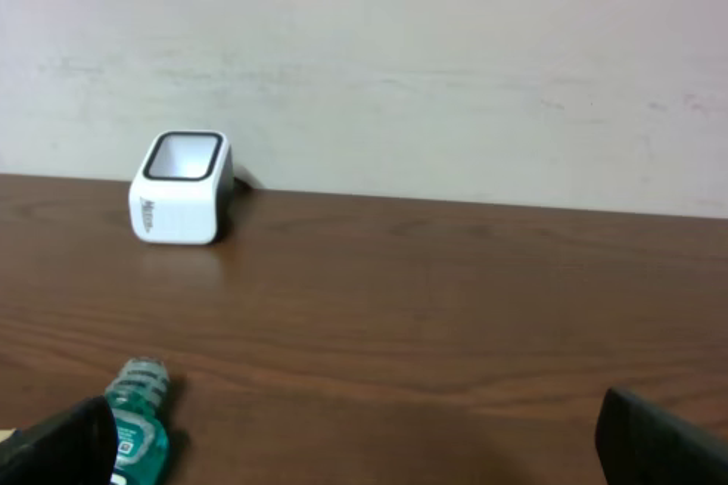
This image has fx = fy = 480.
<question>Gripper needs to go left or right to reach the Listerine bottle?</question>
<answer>left</answer>
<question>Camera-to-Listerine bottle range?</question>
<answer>280 mm</answer>
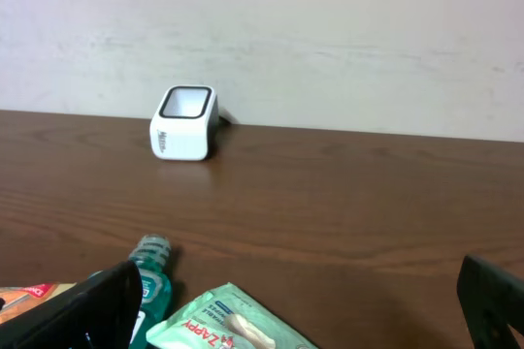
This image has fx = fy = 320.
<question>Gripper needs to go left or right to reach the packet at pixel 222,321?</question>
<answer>left</answer>
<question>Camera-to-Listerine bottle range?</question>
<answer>281 mm</answer>
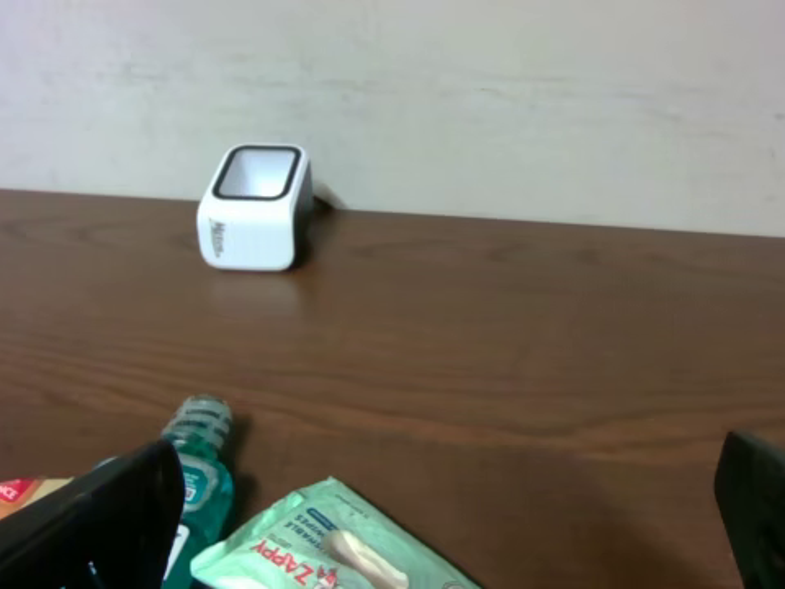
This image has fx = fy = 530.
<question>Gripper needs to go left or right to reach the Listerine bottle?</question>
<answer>left</answer>
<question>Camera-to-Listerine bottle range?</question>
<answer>281 mm</answer>
